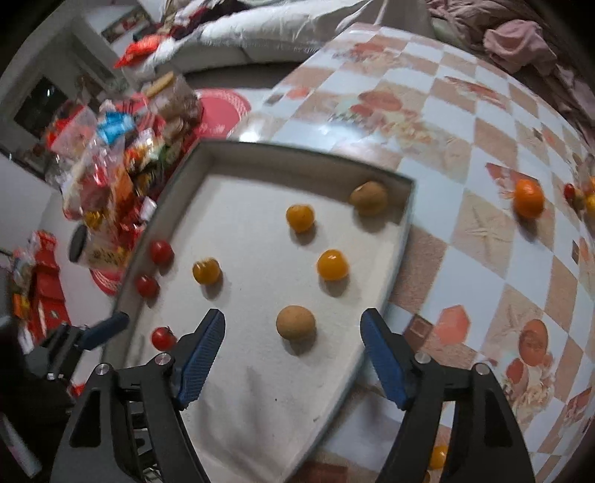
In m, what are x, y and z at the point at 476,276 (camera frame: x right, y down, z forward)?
(0.146, 0.018, 0.137)

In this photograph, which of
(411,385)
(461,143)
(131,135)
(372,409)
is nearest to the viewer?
(411,385)

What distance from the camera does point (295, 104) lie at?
0.232 m

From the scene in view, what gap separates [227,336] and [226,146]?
0.172m

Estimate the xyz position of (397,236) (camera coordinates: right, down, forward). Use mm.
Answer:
(80, -13, 161)

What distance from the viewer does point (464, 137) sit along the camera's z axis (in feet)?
0.552

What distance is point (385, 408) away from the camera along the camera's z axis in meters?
0.130

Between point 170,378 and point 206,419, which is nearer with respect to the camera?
point 170,378

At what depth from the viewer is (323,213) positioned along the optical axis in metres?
0.181

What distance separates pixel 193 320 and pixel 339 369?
4.95 inches

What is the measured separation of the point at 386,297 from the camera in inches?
4.86

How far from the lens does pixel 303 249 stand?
0.175m

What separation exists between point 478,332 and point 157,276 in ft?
0.961

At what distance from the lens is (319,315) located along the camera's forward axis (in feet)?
0.519

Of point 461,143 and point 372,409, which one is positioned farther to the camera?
point 461,143

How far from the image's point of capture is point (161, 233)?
0.667 feet

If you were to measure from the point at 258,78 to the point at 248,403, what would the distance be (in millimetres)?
1590

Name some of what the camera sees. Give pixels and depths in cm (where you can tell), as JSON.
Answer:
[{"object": "table", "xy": [483, 122]}, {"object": "orange", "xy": [528, 198]}, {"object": "brown fruit", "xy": [296, 321], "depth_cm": 14.0}]
